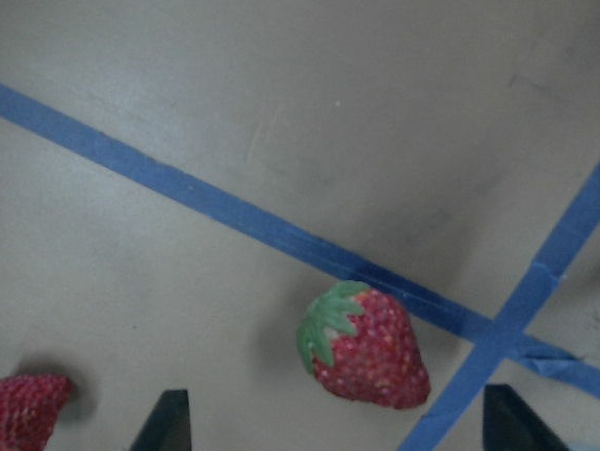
Q: Say whether the spot at pixel (149,4) sits closer to the lens than the spot at pixel (142,407) does.
A: Yes
Q: How far away from the viewer does the spot at pixel (110,38) sit? Answer in a sentence.
A: It's roughly 0.136 m from the lens.
Q: how far apart the spot at pixel (110,38) and the spot at pixel (142,407)
Tell me briefly.
A: Approximately 0.126 m.
Q: what depth is the spot at pixel (458,155) at
Answer in a sentence.
A: It's roughly 0.135 m from the lens.
Q: In three-dimensional space, how far apart are the spot at pixel (92,178) and the spot at pixel (149,4)? Tell me briefly.
A: Around 0.055 m.
Q: For this image, is the spot at pixel (92,178) less than 0.1 m away from the camera?
A: No
Q: How much distance separates the camera from the spot at pixel (370,140)? Answer in a sentence.
A: Its depth is about 0.136 m.
